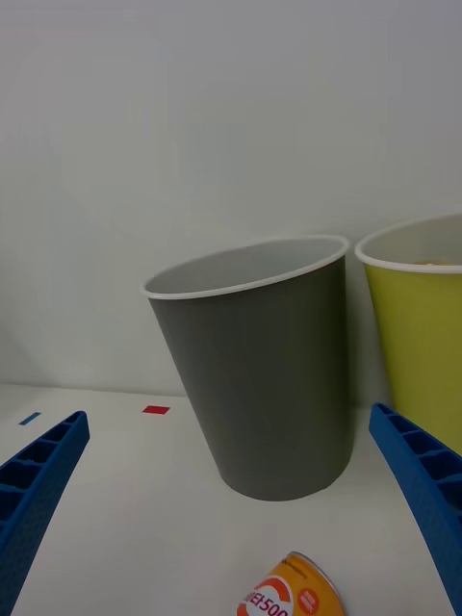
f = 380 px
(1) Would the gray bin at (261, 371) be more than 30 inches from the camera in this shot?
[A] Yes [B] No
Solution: [B]
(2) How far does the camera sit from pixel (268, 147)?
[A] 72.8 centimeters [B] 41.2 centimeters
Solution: [B]
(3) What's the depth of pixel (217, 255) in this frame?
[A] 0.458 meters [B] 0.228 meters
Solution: [A]
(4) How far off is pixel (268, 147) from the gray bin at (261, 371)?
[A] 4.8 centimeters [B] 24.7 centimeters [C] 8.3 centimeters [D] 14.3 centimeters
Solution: [B]
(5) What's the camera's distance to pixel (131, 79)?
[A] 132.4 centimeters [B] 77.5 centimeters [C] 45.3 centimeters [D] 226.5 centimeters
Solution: [C]
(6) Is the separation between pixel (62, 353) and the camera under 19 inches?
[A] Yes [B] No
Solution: [B]
